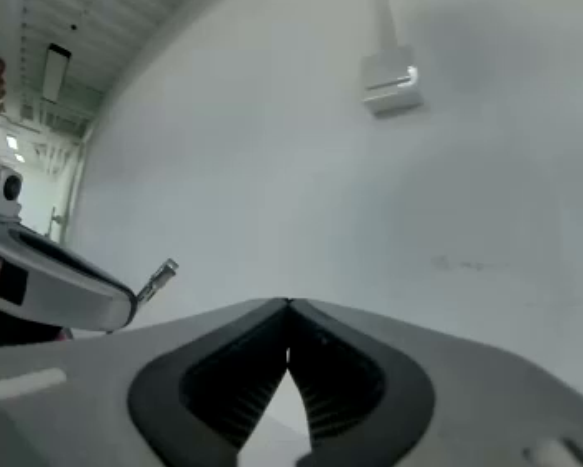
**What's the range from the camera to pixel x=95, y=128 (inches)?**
88 in

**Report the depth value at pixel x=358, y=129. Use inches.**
14 in

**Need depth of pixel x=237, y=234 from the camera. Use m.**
0.52 m

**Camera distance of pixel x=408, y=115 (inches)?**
12 in

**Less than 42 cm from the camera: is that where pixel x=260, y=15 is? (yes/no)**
no

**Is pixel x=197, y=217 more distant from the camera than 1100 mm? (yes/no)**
no

